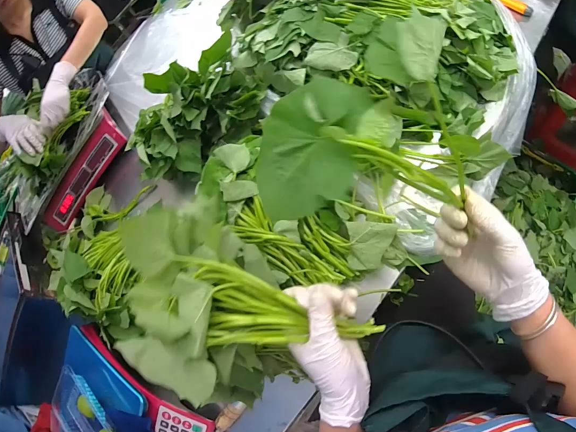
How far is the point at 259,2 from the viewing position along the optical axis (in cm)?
58.6

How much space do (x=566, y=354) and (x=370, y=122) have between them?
0.32 meters

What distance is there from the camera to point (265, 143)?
0.20 metres

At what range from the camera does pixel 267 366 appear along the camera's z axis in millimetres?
365

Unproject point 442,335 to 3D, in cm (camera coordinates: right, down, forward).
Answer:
(20.2, 17.0, 39.5)

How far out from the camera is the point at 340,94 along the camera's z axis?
183 millimetres

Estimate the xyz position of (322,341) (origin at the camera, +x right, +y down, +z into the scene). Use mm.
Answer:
(25, 106, 265)

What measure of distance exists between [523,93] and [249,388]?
61.1 centimetres

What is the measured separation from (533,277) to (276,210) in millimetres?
237

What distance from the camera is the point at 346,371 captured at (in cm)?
26.5

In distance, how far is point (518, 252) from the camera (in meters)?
0.23

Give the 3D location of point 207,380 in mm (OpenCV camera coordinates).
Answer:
(-71, 127, 232)

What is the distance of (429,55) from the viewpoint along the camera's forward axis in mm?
165

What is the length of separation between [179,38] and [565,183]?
1.40 m

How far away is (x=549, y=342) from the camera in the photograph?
0.24 meters

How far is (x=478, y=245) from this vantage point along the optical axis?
10.37 inches
